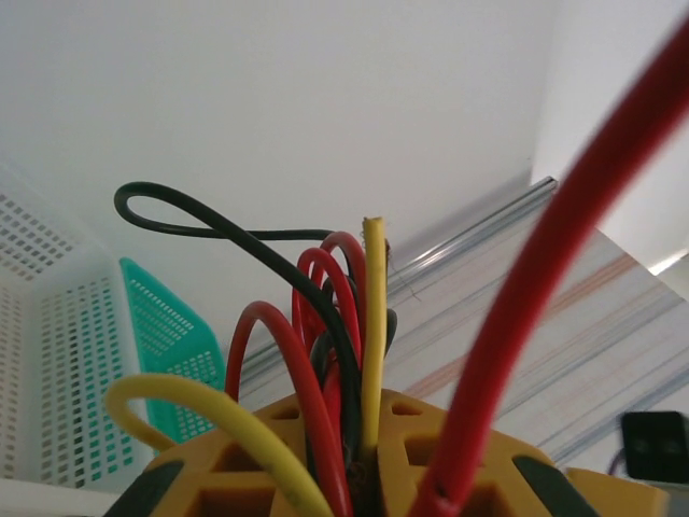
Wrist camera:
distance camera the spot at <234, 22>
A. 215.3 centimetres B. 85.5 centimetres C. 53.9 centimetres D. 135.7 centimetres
C
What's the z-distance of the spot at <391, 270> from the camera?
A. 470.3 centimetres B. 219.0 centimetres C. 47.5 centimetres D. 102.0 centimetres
D
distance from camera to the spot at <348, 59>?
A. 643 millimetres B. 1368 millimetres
A
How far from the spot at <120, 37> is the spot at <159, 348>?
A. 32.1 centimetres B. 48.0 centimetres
B
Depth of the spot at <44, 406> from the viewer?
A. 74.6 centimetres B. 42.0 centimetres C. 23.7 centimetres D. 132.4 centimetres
B
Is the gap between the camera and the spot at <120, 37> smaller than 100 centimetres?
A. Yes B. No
A
